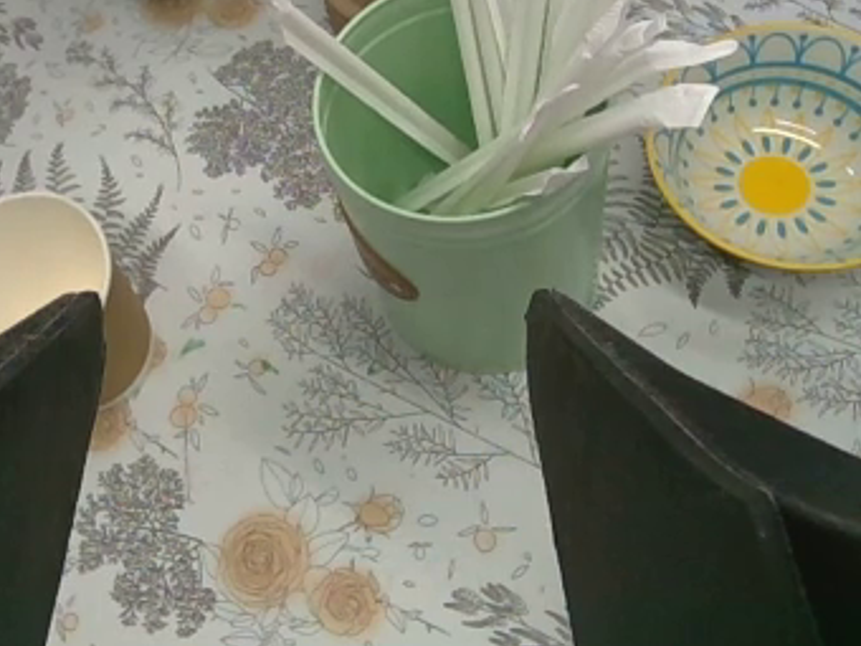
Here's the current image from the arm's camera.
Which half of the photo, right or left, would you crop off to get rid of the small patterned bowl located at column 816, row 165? Right
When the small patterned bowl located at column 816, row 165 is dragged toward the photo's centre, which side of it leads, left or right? Left
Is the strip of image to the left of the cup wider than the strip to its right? No
